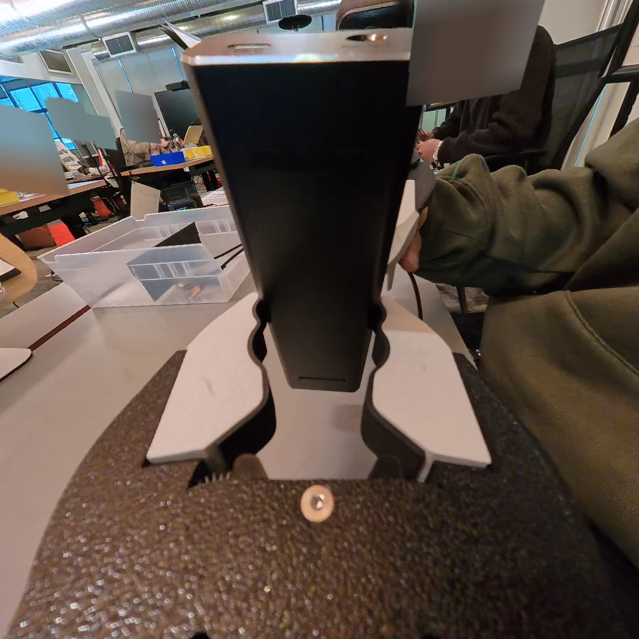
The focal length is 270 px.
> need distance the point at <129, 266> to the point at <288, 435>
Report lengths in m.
Straight line: 0.350 m.
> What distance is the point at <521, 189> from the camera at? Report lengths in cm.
It's about 27.9 cm away.
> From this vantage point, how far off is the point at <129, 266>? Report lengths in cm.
It's about 39.6 cm away.
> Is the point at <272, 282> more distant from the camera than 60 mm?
yes
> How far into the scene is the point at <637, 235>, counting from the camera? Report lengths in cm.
It's roughly 20.8 cm from the lens.
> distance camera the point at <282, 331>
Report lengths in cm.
Roughly 12.4 cm.
